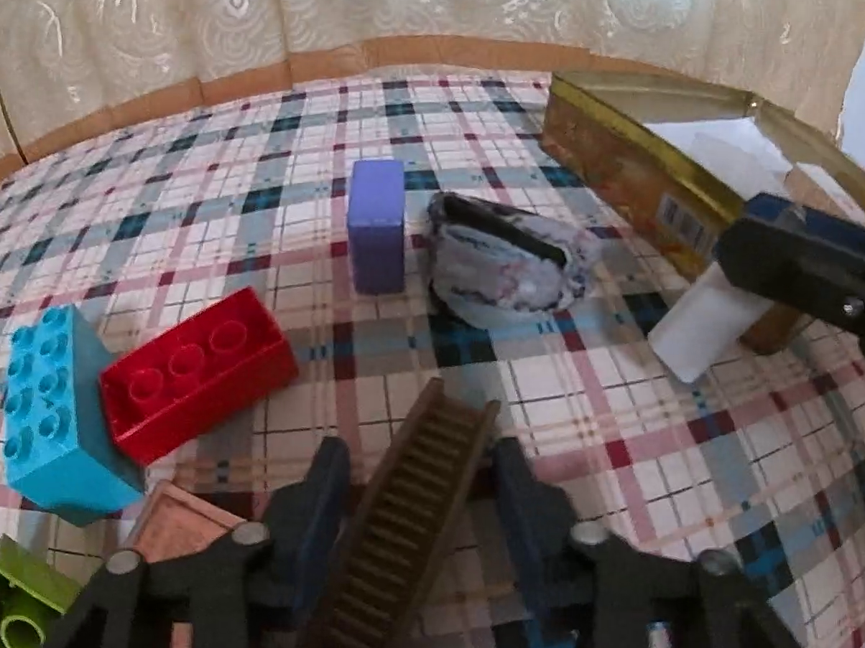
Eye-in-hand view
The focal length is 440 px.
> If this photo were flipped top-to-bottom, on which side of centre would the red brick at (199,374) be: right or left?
left
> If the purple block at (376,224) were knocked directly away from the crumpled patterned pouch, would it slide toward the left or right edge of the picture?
left
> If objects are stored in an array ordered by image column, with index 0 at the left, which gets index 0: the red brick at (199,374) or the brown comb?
the red brick
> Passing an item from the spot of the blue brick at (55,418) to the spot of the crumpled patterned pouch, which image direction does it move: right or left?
right
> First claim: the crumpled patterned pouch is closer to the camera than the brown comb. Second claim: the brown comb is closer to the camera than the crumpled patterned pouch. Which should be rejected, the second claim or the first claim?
the first claim
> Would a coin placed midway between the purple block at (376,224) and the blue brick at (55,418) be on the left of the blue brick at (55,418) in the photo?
no
